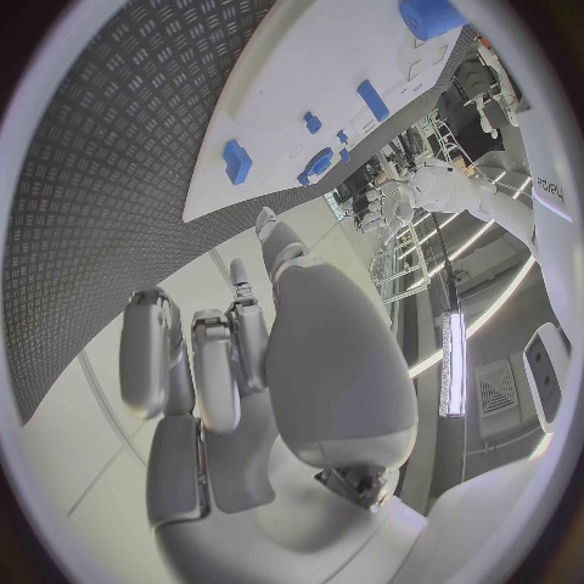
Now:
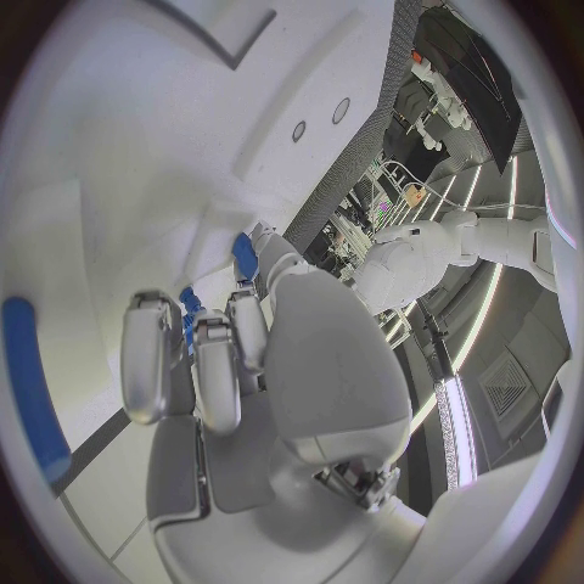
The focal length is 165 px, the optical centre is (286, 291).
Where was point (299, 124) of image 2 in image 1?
[404, 88]
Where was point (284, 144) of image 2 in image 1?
[397, 92]
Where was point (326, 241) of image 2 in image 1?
[367, 177]
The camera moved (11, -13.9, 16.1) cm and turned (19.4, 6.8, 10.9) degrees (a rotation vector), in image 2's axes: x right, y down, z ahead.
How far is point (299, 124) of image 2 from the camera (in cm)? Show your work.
Match in image 1: (404, 88)
Lens distortion: too large to triangulate
Depth ≈ 8.5 cm
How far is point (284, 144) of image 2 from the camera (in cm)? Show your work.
Match in image 1: (397, 92)
Lens distortion: too large to triangulate
Depth ≈ 9.1 cm
